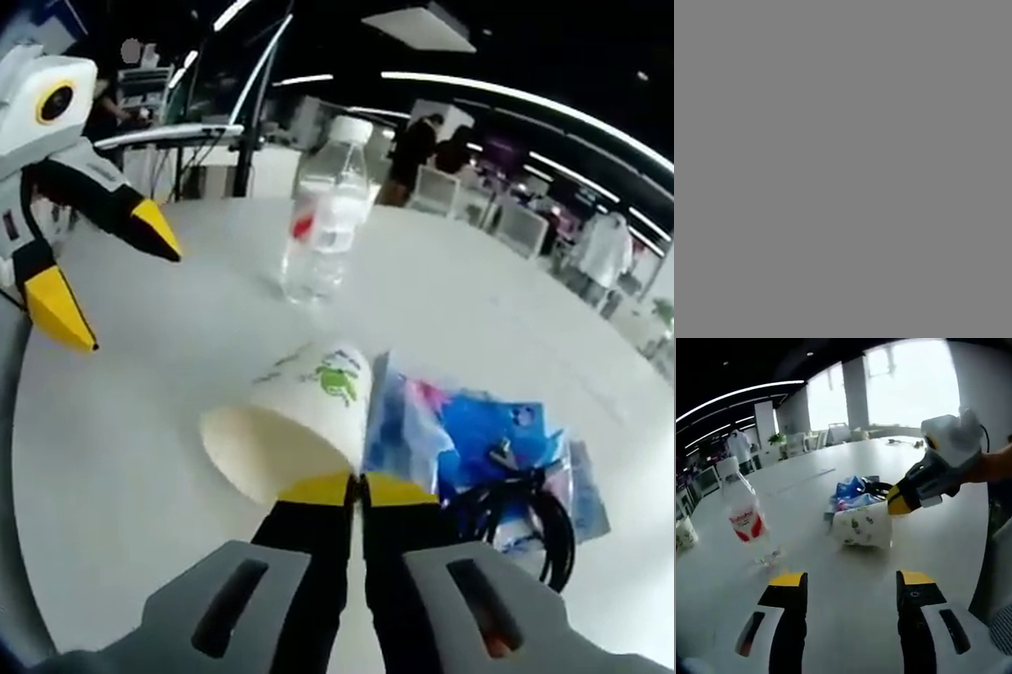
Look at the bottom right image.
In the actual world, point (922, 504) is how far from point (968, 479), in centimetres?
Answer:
8.1 centimetres.
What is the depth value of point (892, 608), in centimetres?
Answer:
13.9 centimetres.
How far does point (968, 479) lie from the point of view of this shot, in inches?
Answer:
5.9 inches.
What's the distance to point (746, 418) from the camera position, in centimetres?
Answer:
388.7 centimetres.
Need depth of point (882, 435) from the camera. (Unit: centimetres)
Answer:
226.9 centimetres.
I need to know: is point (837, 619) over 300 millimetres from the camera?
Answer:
No.
